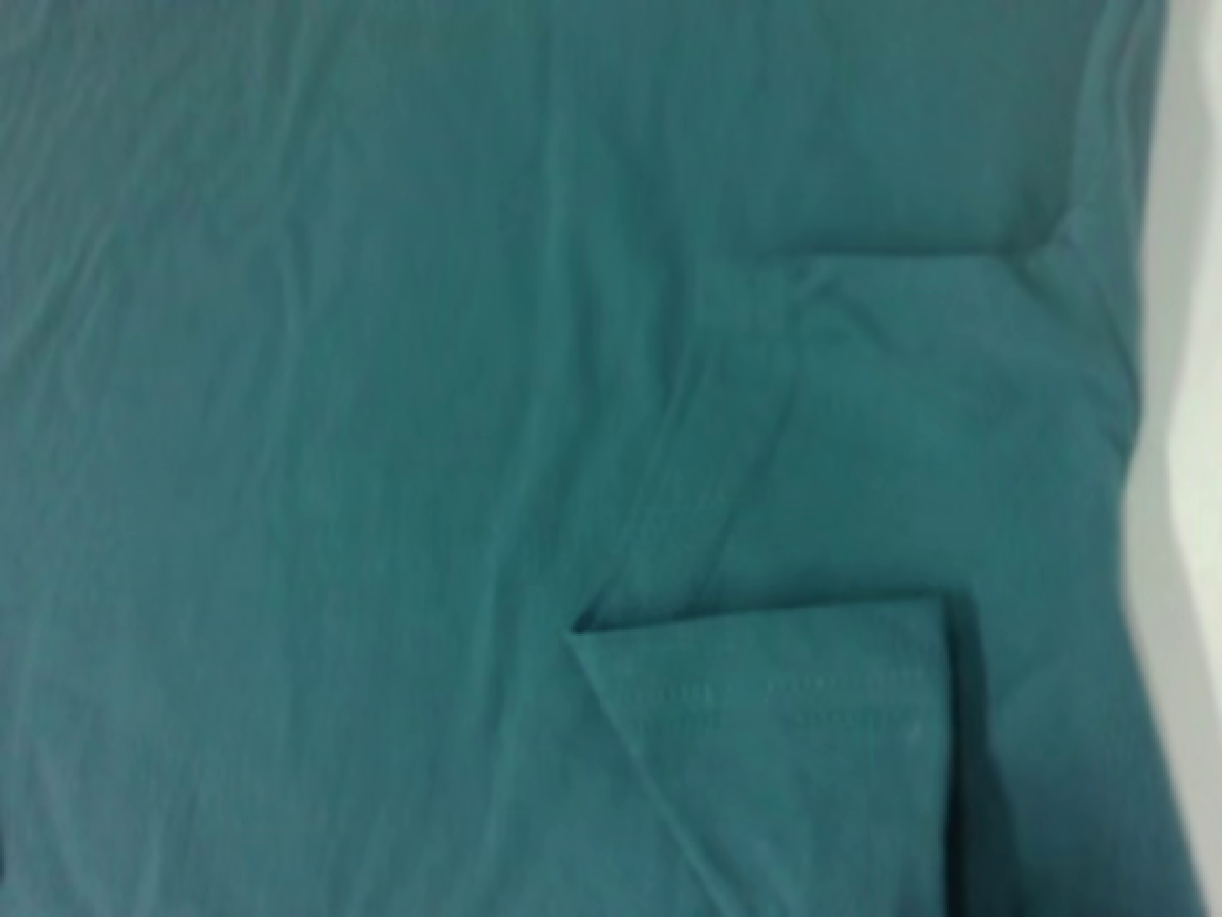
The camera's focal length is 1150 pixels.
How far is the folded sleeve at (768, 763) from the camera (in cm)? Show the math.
Physical size ~ 6.4 cm
Opposite edges: (639, 768), (950, 757)
Size in the image = sqrt((950 - 639)**2 + (768 - 757)**2) = 311 px
Distance from the camera = focal length * physical size / size in the image = 1150 * 6.4 / 311 = 23.7 cm
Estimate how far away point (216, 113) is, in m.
0.38
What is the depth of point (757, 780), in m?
0.23
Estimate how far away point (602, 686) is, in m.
0.25
